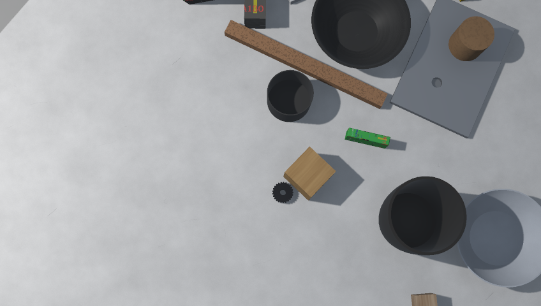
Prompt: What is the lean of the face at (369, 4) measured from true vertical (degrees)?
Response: roughly 47 deg

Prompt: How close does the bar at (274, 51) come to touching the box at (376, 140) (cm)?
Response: roughly 4 cm

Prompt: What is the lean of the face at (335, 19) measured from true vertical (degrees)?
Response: roughly 50 deg

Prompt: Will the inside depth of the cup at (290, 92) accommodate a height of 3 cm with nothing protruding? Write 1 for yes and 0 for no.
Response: 1

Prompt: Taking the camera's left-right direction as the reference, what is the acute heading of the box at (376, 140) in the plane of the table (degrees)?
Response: roughly 13 deg

